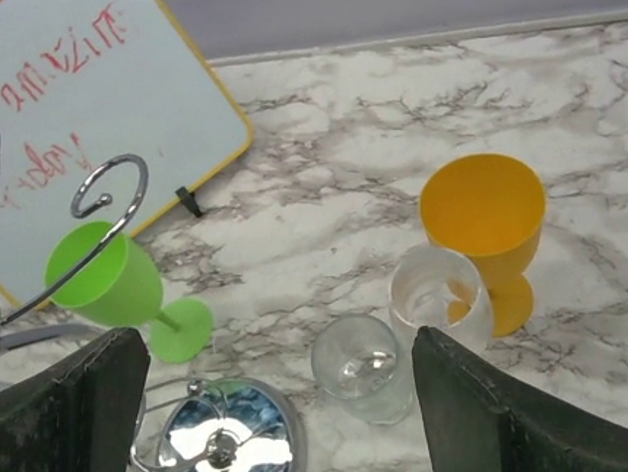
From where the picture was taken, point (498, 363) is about 50.0cm away.
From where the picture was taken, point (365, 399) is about 47.0cm away.
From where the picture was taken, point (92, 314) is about 47.5cm away.
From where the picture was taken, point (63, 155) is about 63.3cm away.
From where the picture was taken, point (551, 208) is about 55.8cm away.
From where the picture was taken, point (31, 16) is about 59.7cm away.
